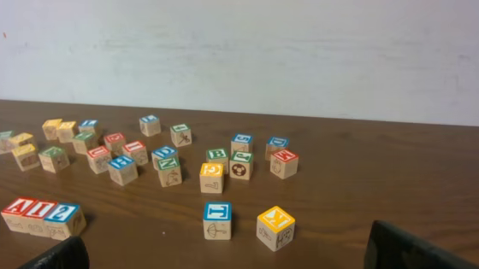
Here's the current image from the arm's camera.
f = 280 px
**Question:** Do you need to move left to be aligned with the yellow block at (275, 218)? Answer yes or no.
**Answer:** No

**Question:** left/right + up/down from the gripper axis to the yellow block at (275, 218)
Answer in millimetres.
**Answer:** Shift 60 mm to the right and 117 mm down.

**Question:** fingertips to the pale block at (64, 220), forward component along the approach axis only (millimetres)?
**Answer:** Roughly 173 mm ahead of the tips.

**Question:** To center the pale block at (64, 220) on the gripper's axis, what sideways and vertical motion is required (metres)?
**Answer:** The in-plane displacement from the gripper axis to the pale block at (64, 220) amounts to 0.172 m to the left and 0.125 m down.

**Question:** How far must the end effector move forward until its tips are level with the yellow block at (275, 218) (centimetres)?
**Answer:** Looks like 17.1 cm.

